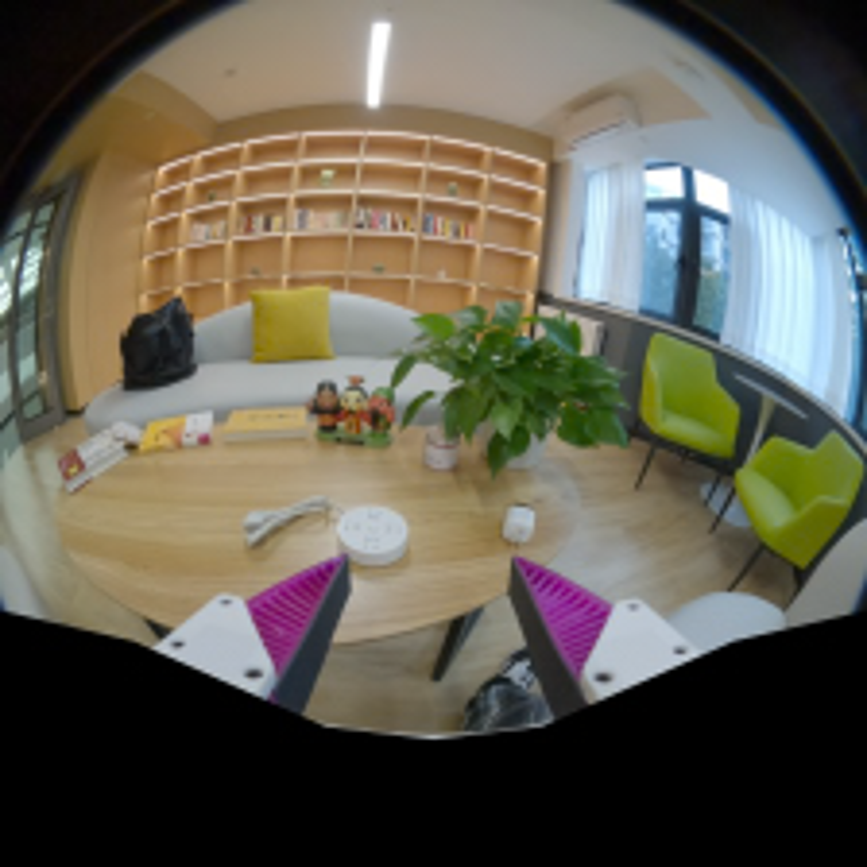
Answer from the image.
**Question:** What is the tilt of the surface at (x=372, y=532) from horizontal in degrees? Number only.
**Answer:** 1

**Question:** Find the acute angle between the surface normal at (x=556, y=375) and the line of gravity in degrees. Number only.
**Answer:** 38

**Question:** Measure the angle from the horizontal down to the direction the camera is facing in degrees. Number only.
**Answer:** 25

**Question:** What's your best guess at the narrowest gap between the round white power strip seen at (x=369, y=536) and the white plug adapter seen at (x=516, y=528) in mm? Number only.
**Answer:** 143

